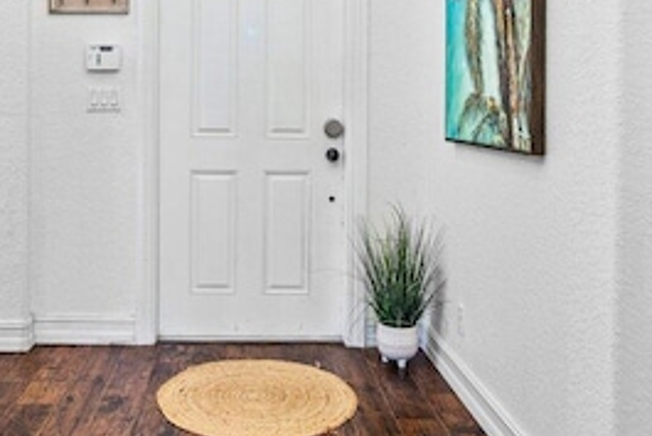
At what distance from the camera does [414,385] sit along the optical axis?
314 centimetres

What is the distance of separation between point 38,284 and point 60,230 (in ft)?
0.83

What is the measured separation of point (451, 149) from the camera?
3019 mm

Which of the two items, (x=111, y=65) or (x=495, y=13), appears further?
(x=111, y=65)

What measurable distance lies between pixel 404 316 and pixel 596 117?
5.36 feet

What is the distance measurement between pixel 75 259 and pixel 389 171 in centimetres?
143

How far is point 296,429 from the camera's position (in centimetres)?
270

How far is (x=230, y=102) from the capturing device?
3.42 metres

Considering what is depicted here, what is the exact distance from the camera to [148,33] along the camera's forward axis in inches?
128

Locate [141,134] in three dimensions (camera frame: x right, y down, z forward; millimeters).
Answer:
(-804, -366, 3310)

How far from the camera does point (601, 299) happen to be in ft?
5.72

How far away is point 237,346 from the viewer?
3.54 metres

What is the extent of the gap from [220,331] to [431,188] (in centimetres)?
114

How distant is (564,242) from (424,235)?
1422 mm

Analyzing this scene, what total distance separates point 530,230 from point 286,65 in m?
1.54

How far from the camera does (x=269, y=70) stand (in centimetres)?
342

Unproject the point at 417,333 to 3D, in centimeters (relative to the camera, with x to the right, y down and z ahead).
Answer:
(37, 46, 337)

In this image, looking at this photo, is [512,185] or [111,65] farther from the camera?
[111,65]

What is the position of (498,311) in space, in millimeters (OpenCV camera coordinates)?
(541, 283, 2615)

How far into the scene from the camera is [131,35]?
128 inches

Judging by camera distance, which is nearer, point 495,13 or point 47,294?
point 495,13
